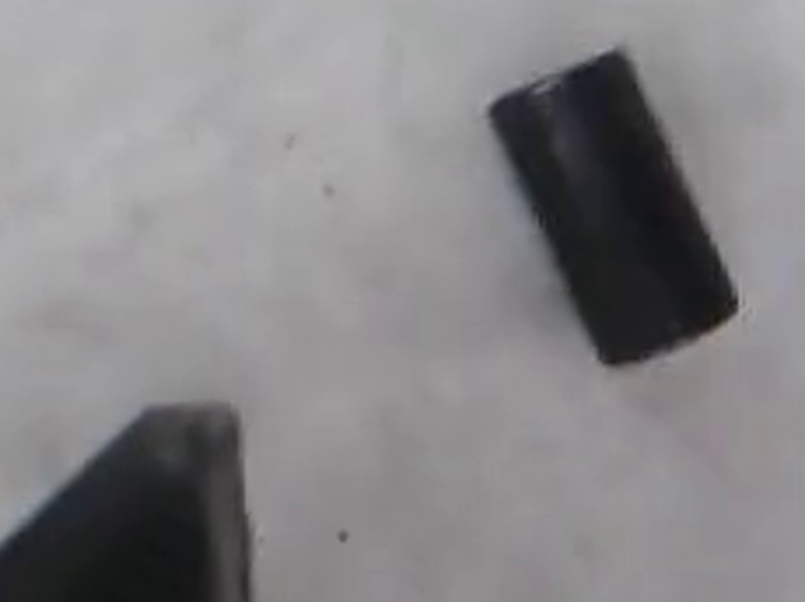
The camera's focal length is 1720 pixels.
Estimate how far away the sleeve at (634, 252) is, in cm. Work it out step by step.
True size ≈ 3.9 cm
Opposite edges: (553, 75), (678, 349)
Size in the image = sqrt((678 - 553)^2 + (349 - 75)^2) = 301 px
Depth = focal length * true size / size in the image = 1720 * 3.9 / 301 = 22.3 cm
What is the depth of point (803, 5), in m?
0.245
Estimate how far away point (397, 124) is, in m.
0.218
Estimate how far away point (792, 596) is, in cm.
22.4
